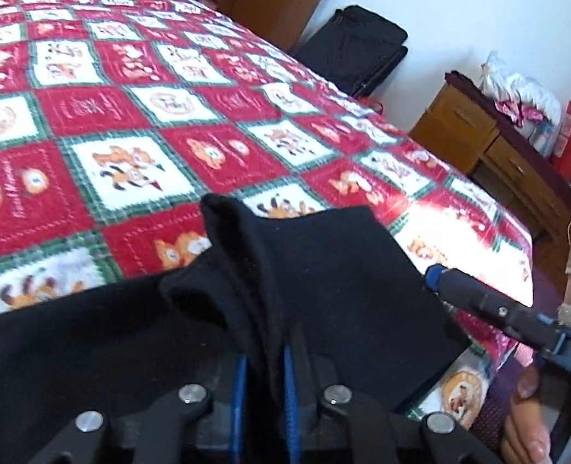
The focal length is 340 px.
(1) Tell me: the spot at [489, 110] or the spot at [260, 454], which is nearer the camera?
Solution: the spot at [260, 454]
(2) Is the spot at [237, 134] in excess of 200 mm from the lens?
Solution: yes
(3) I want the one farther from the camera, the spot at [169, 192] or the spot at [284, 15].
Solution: the spot at [284, 15]
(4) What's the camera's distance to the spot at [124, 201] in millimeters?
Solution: 204 mm
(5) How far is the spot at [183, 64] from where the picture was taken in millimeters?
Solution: 426 mm
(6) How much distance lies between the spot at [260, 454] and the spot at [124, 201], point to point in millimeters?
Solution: 174 mm
